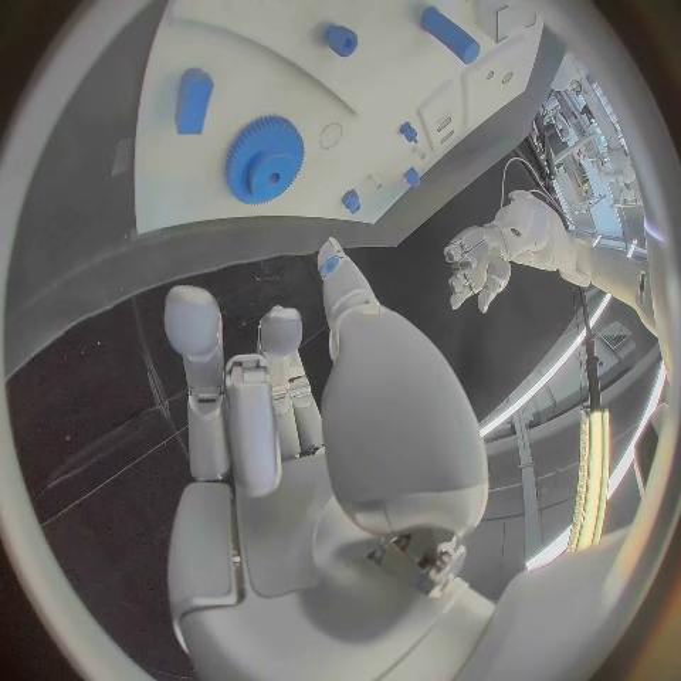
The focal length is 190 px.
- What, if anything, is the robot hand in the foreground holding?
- The hand in the foreground does not appear to be holding anything.
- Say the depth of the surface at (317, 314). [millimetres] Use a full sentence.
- In this image, the depth of the surface at (317, 314) is roughly 885 mm.
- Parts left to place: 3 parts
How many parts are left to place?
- There are 3 parts left to place.
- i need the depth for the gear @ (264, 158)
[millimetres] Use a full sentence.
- In this image, the depth of the gear @ (264, 158) is roughly 100 mm.
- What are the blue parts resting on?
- The blue parts are on a light-coloured board with outlines and recesses in it.
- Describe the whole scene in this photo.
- A wide-angle view shows a pale robotic hand in the foreground, with a light-coloured board holding several blue parts, including a large gear, beyond it. A second robotic hand and arm reach in from the right. Bright strips of light and cluttered equipment are visible along the right side.
